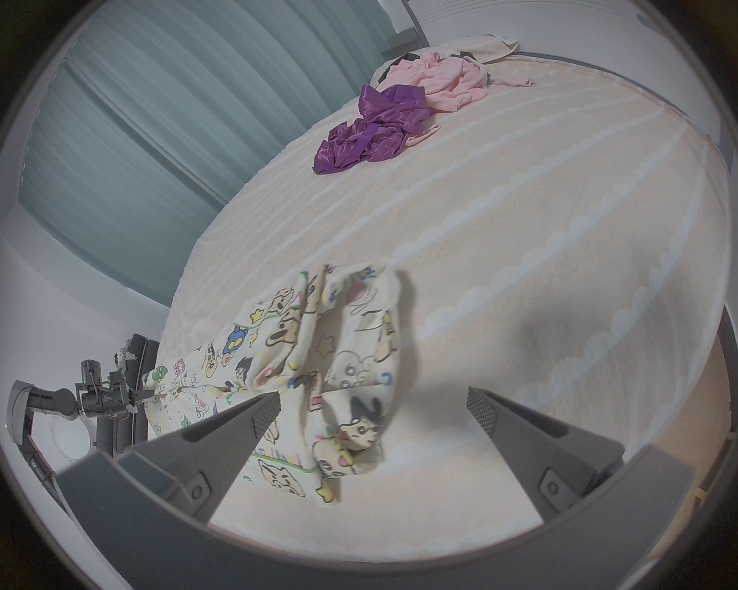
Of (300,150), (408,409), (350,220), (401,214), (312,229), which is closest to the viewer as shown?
(408,409)

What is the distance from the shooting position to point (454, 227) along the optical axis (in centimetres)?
16.9

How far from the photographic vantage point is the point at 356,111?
0.372 metres

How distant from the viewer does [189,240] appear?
4.336 ft

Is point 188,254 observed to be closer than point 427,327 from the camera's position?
No

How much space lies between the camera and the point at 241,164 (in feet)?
3.602

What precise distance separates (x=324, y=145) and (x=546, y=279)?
462 mm

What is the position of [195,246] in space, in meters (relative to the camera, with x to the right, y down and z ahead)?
(-1.180, -0.338, 1.073)

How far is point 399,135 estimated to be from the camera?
0.261 m

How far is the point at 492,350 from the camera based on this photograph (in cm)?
11.4

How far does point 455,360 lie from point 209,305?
512mm

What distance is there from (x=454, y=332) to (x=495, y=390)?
4.7 cm

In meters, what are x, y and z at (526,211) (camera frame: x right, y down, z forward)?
(0.140, -0.074, 0.139)

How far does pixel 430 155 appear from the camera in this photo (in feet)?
0.775

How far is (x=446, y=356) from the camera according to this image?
0.128m

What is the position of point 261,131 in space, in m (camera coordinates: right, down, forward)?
(-0.706, -1.083, 0.985)

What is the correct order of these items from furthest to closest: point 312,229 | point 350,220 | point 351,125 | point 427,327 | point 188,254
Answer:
point 188,254
point 351,125
point 312,229
point 350,220
point 427,327

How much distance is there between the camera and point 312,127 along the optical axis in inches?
32.39

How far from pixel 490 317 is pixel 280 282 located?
0.253 m

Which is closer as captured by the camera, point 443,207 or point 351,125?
point 443,207

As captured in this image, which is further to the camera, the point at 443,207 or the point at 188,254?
the point at 188,254

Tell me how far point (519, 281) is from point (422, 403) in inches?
4.33
